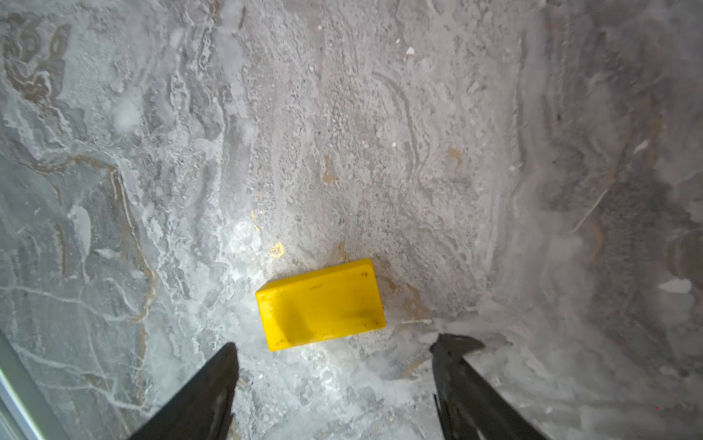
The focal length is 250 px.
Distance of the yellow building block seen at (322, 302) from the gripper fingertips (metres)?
Looks like 0.027 m.

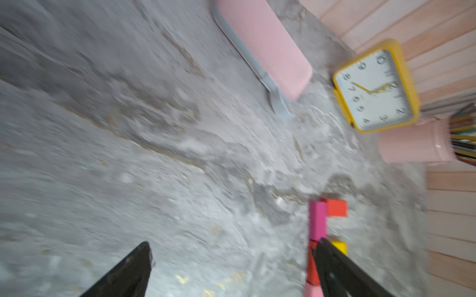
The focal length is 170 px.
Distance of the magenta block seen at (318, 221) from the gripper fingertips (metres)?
Looks like 0.245 m.

